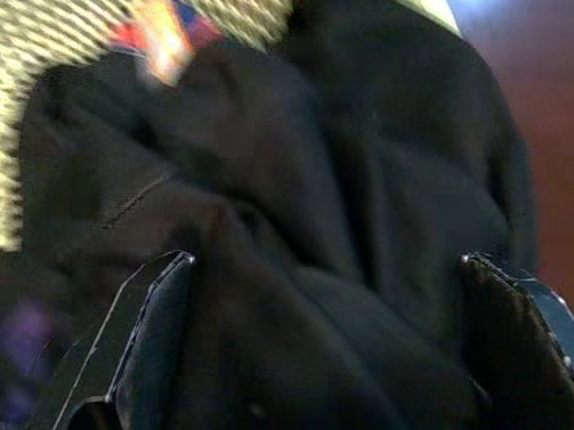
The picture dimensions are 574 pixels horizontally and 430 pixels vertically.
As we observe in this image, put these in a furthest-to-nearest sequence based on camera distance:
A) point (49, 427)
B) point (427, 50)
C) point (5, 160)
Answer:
1. point (5, 160)
2. point (427, 50)
3. point (49, 427)

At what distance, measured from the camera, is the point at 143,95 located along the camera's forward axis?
0.16m

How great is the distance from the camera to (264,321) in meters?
0.10

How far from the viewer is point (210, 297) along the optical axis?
4.04 inches

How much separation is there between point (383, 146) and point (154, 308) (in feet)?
0.22

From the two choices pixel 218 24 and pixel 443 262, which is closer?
pixel 443 262

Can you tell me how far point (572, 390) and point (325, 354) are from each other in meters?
0.04

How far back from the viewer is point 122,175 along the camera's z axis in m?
0.13

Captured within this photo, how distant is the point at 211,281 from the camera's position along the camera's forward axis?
0.10 m

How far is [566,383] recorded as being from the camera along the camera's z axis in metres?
0.07

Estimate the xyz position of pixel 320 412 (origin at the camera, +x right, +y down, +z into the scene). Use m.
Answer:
(0.006, 0.037, 0.086)

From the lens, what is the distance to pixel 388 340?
0.310ft

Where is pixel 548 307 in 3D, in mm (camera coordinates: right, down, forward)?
(45, 16, 80)

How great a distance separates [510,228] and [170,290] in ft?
0.28

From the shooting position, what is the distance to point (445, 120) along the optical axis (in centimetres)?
11.9

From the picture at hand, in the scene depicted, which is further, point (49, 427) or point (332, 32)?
point (332, 32)

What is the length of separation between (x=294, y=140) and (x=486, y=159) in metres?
0.05
